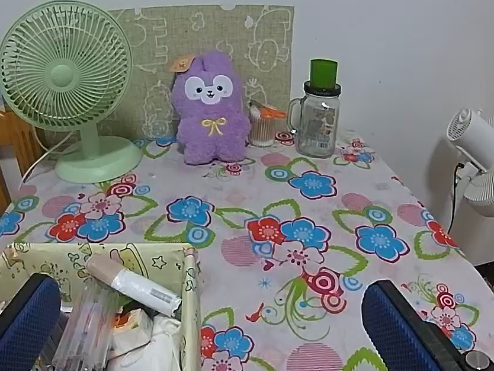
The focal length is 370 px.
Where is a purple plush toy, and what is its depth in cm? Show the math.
Pixel: (206, 91)
Opposite edges: (178, 113), (242, 103)
Size in pixels = √((242 − 178)² + (113 − 103)²) = 65 px
True size ≈ 12.4 cm
Depth = focal length × true size ÷ size in pixels = 370 × 12.4 ÷ 65 = 70.6 cm
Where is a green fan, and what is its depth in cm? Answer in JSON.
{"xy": [64, 57], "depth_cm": 49.5}
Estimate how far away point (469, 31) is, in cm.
72.4
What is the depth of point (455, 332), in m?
0.317
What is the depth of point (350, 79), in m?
0.780
